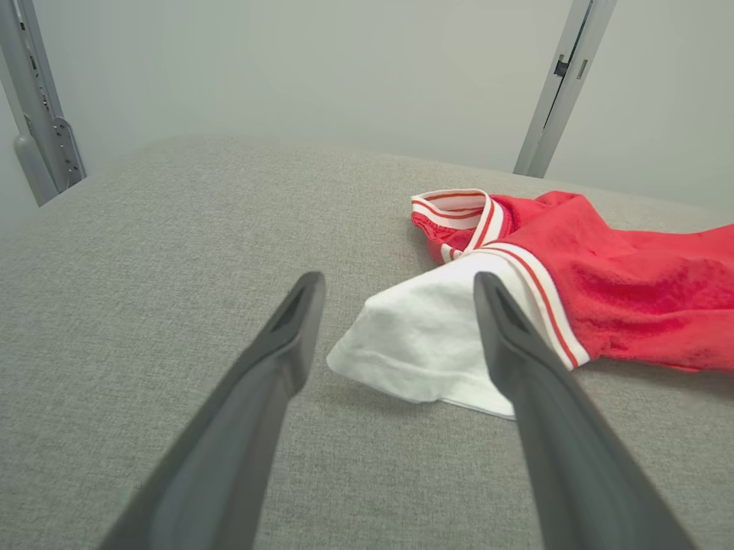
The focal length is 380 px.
So how far is the surface at <659, 51> from the surface at <140, 289>?
Answer: Measured in 3D, the distance from the surface at <659, 51> to the surface at <140, 289> is 91.1 centimeters.
Is the surface at <659, 51> more in the foreground than the surface at <579, 320>? (Y/N)
Answer: N
need distance the surface at <57, 95> to the surface at <565, 258>
Answer: The surface at <57, 95> and the surface at <565, 258> sit about 97.8 centimeters from each other.
How much extra depth does the surface at <57, 95> have over the surface at <565, 258>?
Answer: The range offset of the surface at <57, 95> beyond the surface at <565, 258> is 52.4 centimeters.
